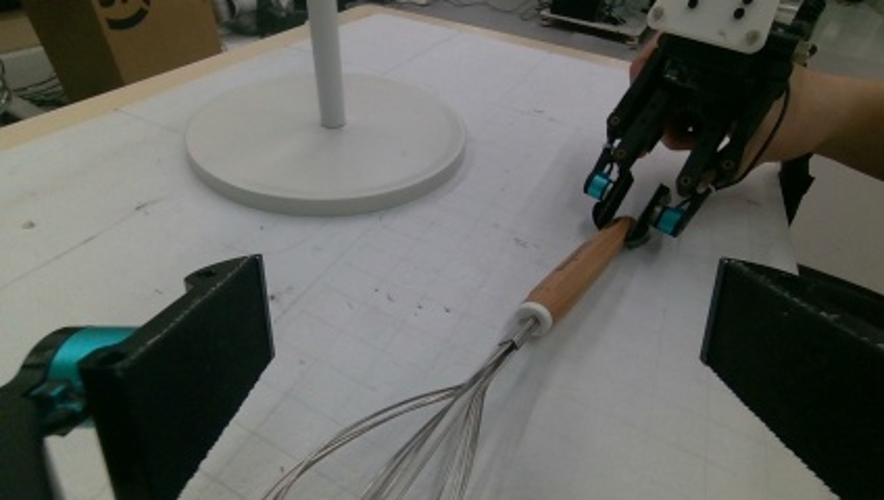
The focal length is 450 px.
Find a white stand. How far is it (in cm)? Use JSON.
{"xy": [357, 163], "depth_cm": 31.5}
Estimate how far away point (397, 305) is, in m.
0.235
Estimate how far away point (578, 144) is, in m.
0.393
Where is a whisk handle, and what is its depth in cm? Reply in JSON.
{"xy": [557, 292], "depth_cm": 22.1}
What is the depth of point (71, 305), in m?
0.215
